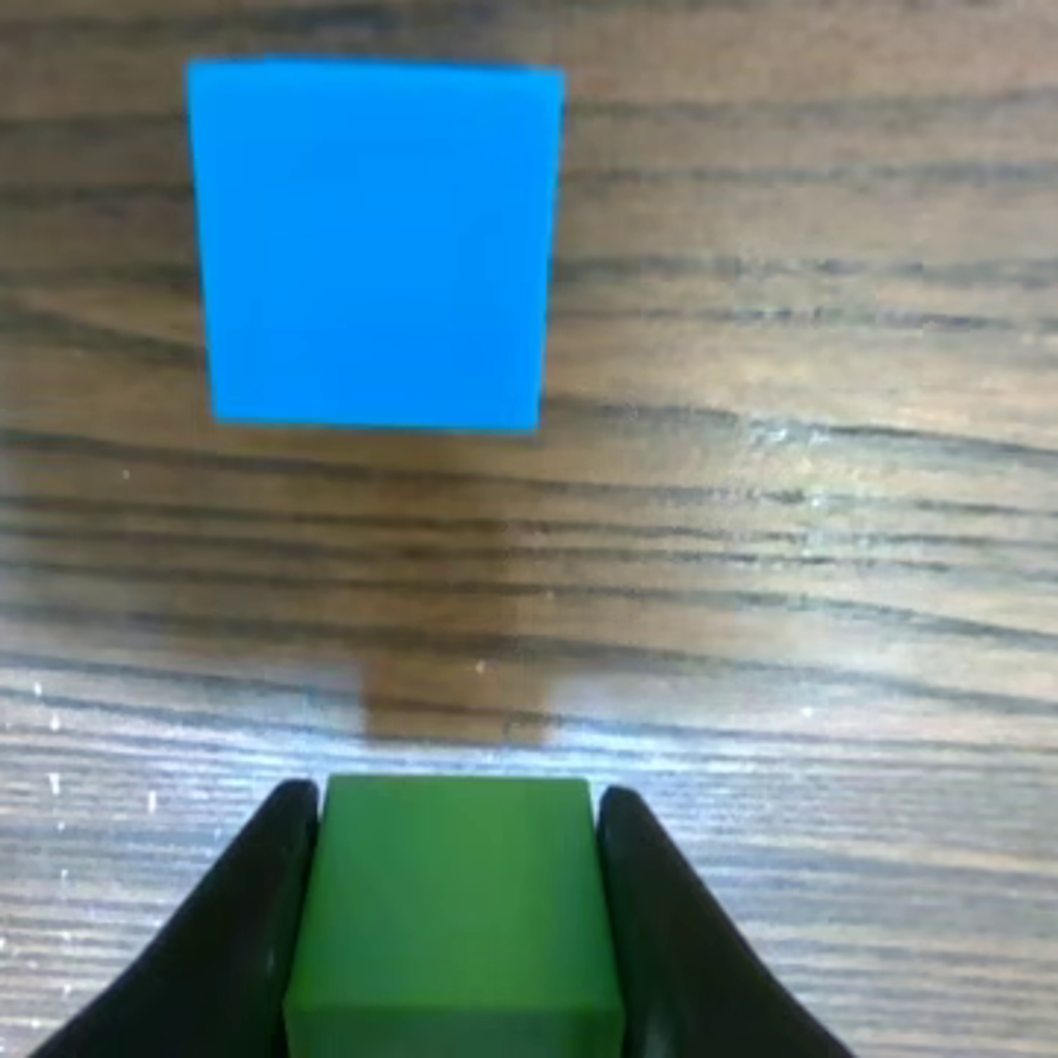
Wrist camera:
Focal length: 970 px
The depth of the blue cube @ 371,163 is 0.07 meters.
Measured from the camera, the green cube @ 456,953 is 0.08 meters away.
